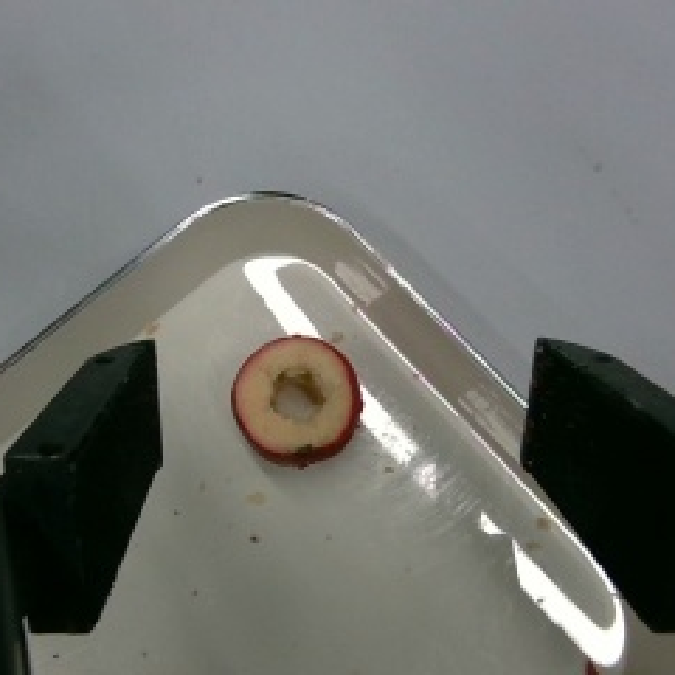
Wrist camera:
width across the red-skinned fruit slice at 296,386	2.8 centimeters
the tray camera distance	14.0 centimeters
